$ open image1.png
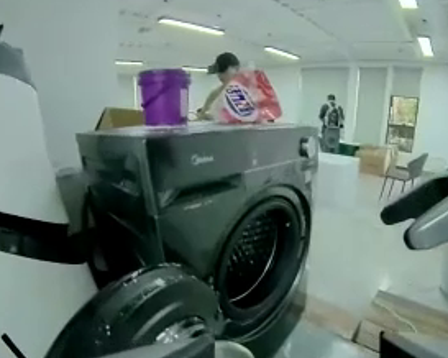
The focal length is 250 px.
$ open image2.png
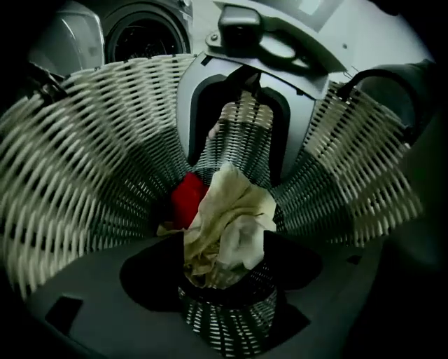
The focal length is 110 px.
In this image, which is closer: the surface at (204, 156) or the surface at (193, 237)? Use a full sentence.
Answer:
Between the surface at (193, 237) and the surface at (204, 156), the nearer to the camera turns out to be the surface at (193, 237).
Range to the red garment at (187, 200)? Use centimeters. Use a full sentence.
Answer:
The distance from the camera to the red garment at (187, 200) is 25 cm.
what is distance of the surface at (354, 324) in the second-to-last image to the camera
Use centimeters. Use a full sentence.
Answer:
Measured from the camera, the surface at (354, 324) in the second-to-last image is 90 cm away.
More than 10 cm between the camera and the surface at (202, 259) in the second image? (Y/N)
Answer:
Y
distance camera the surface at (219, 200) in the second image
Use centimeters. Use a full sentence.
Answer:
Along the camera's viewing axis, the surface at (219, 200) in the second image is 24 cm out.
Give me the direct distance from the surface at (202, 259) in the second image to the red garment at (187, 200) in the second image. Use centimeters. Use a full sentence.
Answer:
Measured in 3D, the distance from the surface at (202, 259) in the second image to the red garment at (187, 200) in the second image is 15 cm.
